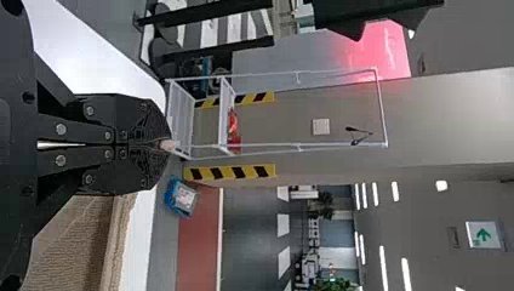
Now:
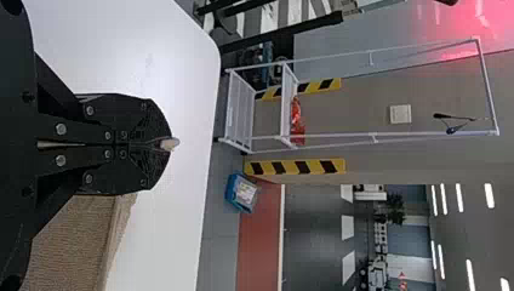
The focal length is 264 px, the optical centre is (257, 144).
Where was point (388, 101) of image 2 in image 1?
[312, 115]
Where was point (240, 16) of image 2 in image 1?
[181, 28]
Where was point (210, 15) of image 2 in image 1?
[150, 25]
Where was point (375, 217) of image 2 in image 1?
[308, 214]
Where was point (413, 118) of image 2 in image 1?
[331, 130]
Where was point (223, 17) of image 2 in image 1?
[164, 27]
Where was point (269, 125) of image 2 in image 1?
[208, 133]
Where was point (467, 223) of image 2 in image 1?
[381, 216]
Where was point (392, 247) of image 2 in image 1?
[323, 241]
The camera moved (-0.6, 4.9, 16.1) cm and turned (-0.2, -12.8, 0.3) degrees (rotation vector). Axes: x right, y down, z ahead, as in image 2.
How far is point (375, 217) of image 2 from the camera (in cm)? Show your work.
Match in image 1: (308, 214)
Lens distortion: small
Without the rotation = (308, 214) rotated by (0.2, 12.8, -0.3) degrees = (373, 218)
Shift in x = 373 − 375 = -2 px, too small to triangulate
Depth by eye ≈ 1340.9 cm
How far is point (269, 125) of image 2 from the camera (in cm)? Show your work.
Match in image 1: (208, 133)
Lens distortion: small
Without the rotation = (208, 133) rotated by (0.2, 12.8, -0.3) degrees = (267, 132)
Shift in y = 132 − 125 = 7 px, too small to triangulate
Depth by eye ≈ 214.2 cm
